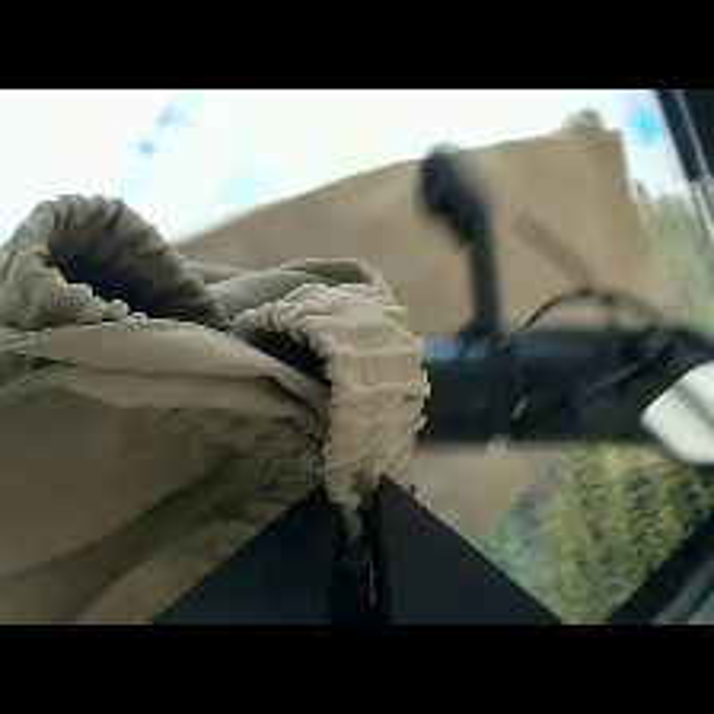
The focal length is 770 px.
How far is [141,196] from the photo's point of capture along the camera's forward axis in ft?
1.558

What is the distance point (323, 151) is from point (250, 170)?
2.95 inches

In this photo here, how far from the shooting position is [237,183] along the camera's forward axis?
1.717 ft

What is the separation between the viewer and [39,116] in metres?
0.449

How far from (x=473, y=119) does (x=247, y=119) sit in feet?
0.862

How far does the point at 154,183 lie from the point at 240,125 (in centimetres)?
9.1

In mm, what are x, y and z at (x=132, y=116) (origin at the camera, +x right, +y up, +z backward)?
(-128, 162, -488)

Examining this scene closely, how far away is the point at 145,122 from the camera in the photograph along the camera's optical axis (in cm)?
49.2

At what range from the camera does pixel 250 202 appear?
52.4cm

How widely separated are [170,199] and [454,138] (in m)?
0.307

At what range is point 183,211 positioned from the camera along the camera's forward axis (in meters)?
0.492

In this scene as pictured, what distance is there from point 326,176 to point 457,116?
0.195 metres

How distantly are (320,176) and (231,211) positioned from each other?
9.0 centimetres

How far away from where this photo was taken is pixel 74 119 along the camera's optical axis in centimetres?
46.2

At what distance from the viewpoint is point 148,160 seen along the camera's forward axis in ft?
1.593

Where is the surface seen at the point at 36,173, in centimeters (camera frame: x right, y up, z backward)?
(-16.9, 11.3, -43.8)

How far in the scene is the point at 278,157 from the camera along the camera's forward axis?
1.815 feet

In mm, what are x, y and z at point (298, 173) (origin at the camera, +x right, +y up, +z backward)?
(-25, 144, -560)
